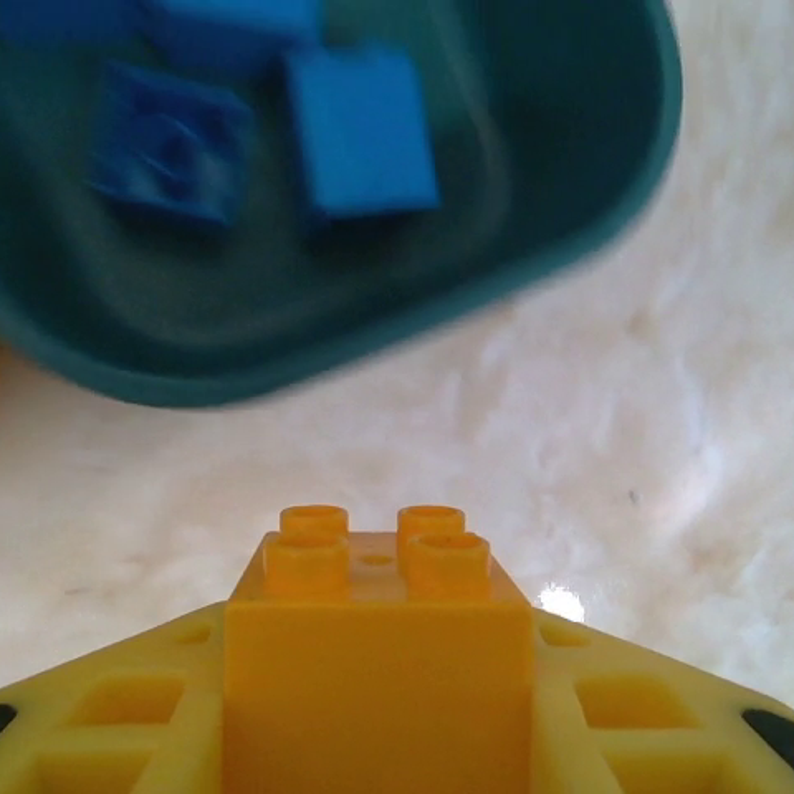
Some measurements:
With only leftward moves allowed in the camera's view, which of the yellow lego at 379,662 or the blue brick at 174,136 should be moved to close the gap between them?
the yellow lego
If the blue brick at 174,136 is going to bump into the yellow lego at 379,662 by moving sideways, it has to move which way in the picture, left or right?
right
Taking image rows numbered from the bottom, is the row of the blue brick at 174,136 minus the row of the yellow lego at 379,662 negative or positive?
positive
